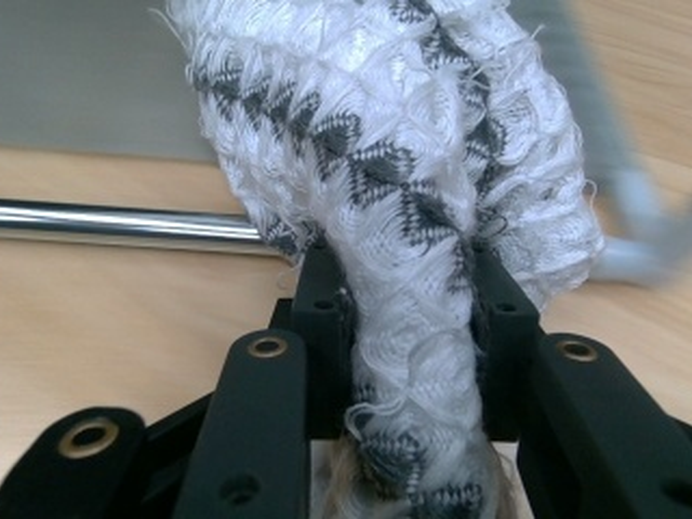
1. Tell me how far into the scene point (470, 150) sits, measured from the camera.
8.5 centimeters
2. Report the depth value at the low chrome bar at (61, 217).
12.2 centimeters
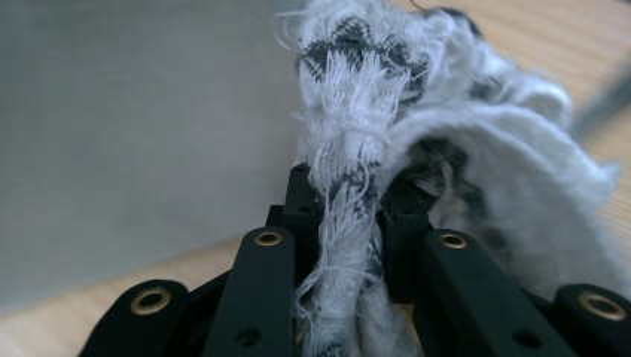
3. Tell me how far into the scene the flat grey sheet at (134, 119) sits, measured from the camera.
15.7 centimeters
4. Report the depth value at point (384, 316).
7.9 centimeters
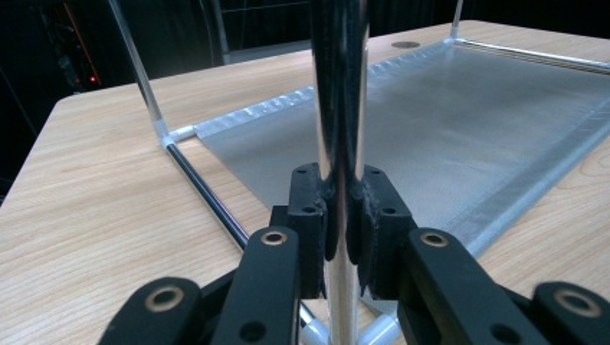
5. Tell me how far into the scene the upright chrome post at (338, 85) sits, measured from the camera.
7.1 centimeters
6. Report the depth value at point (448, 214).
20.4 centimeters
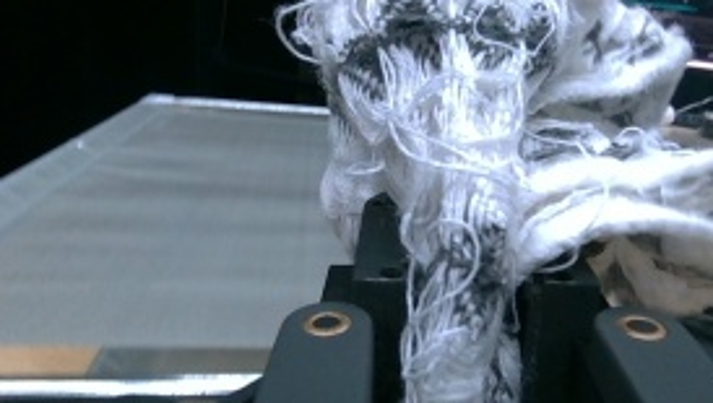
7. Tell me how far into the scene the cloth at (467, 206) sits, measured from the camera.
8.2 centimeters
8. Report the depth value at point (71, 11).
137.8 centimeters
